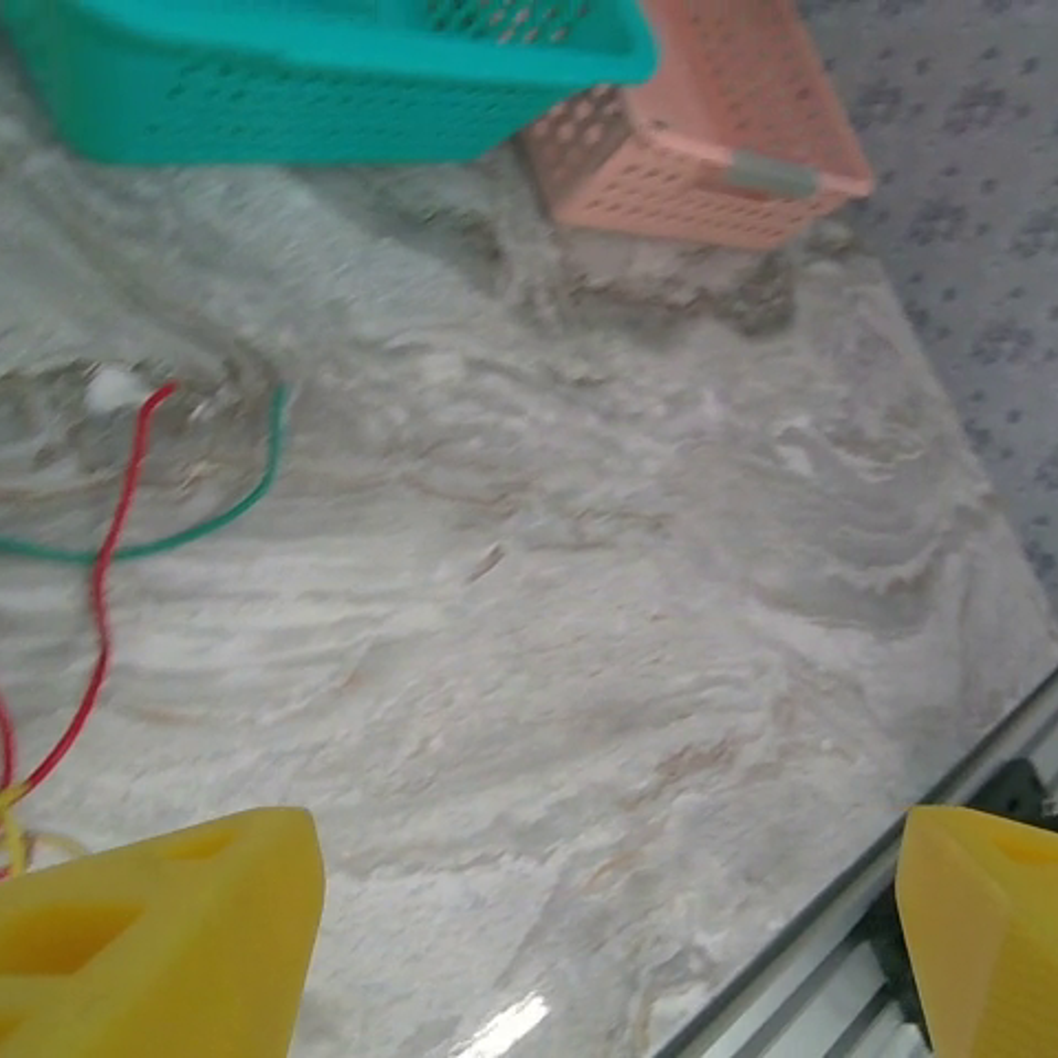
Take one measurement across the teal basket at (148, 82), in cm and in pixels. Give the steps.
Physical size ≈ 22.8 cm
Edges: (36, 82), (640, 82)
Size in pixels = 640 − 36 = 604 px
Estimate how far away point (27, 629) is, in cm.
25.2
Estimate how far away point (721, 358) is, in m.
0.51
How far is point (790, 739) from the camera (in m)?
0.43
